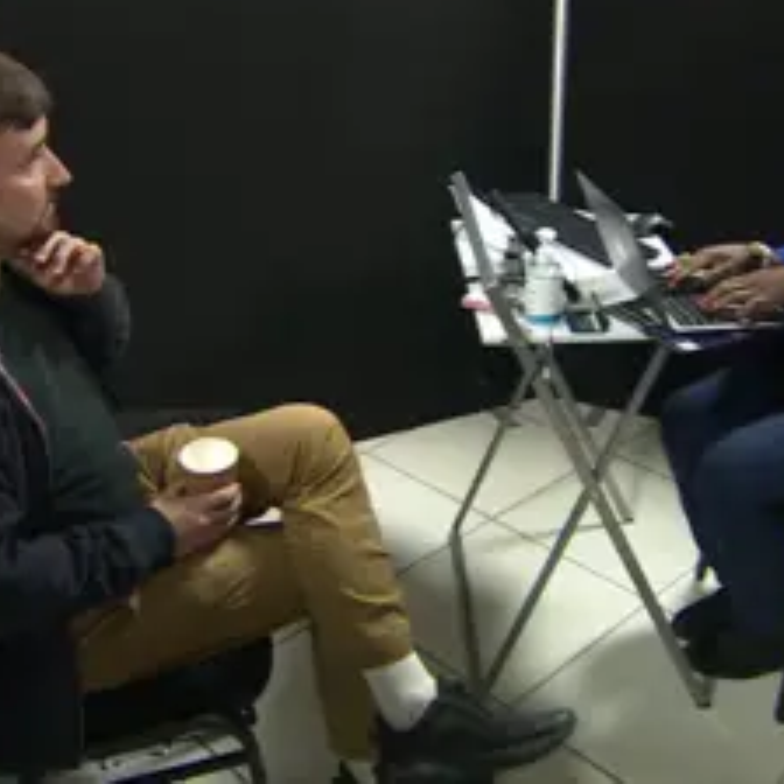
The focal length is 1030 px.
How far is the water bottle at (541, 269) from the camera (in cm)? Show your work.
Edges: (544, 227), (544, 324)
True size ≈ 16.5 cm
Apparent size = 324 - 227 = 97 px
Depth = focal length · true size / apparent size = 1030 · 16.5 / 97 = 175.2 cm
